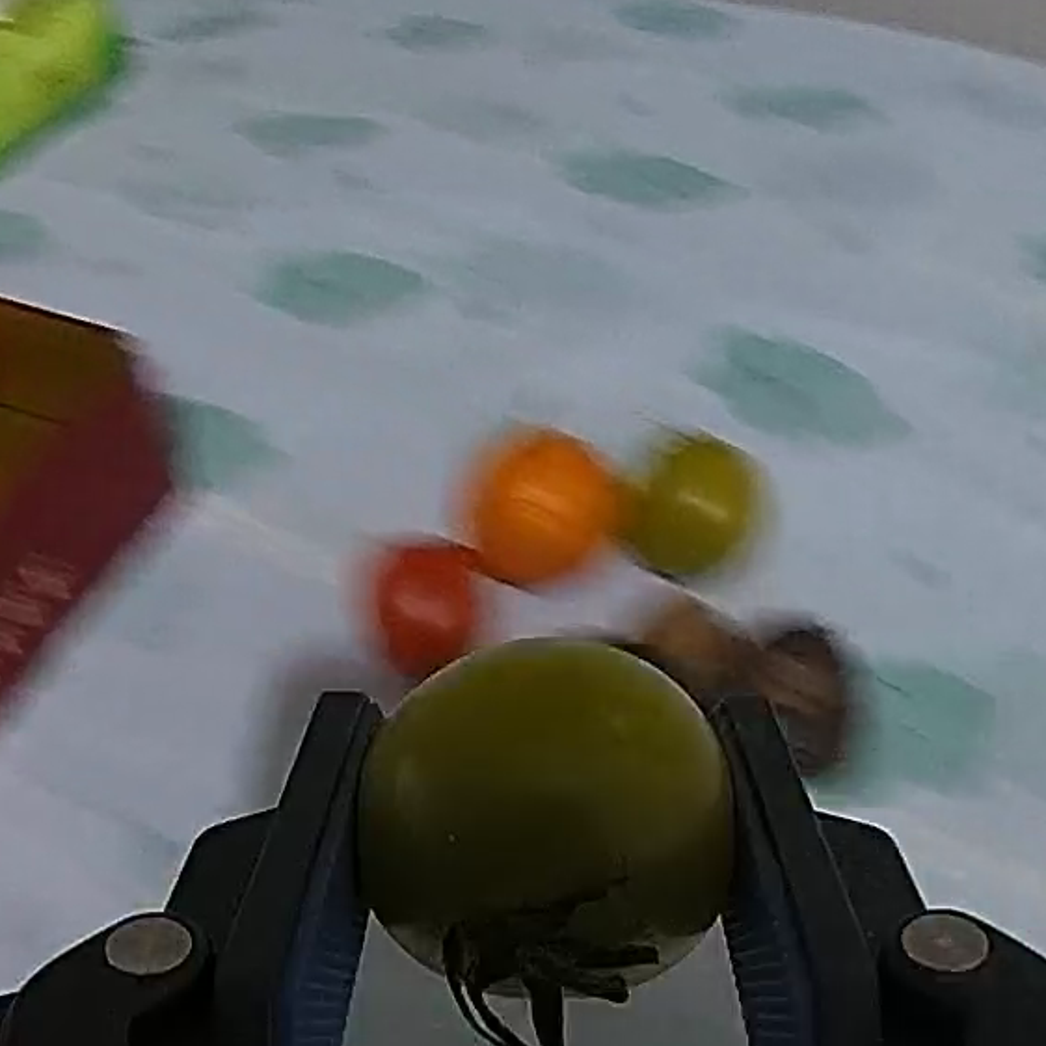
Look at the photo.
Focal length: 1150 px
Prompt: Is the green tomato @ (698, 501) narrow enough for a parallel gripper with a 60mm stroke? True or false?
Response: True

Prompt: What horizontal direction, left or right, takes the green tomato @ (698, 501) to the red tomato @ (419, 577) in this picture?
Response: left

